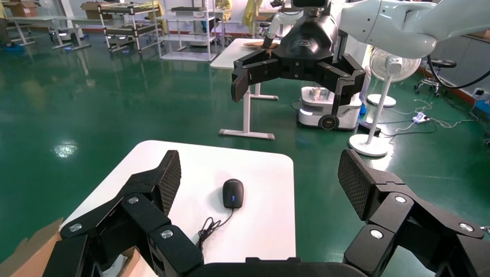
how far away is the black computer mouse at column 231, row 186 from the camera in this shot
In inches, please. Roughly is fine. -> 27 in
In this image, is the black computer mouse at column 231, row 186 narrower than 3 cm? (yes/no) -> No
